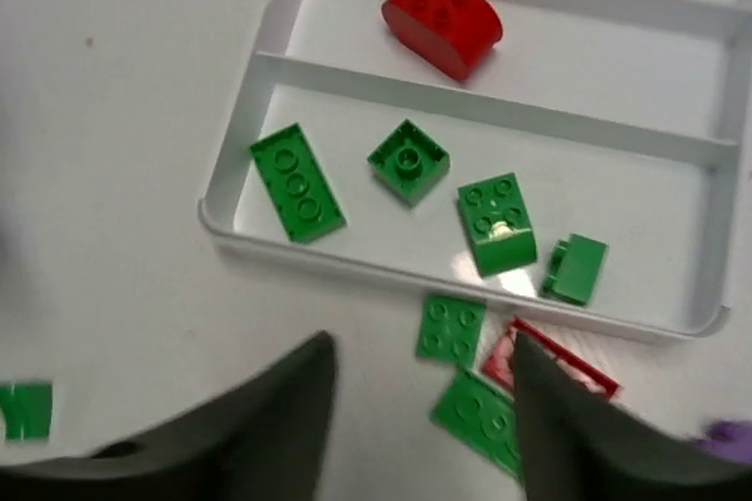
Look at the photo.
Q: distance from fingertips to the green brick at pixel column 294, row 182 in inches?
A: 8.2 inches
Q: Determine if the end effector, advanced 10 inches along its pointing direction, would still be short of the tray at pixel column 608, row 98. (Y/N)
A: N
Q: How far do I need to slide sideways to line up with the tray in inches?
A: Right: 3.8 inches
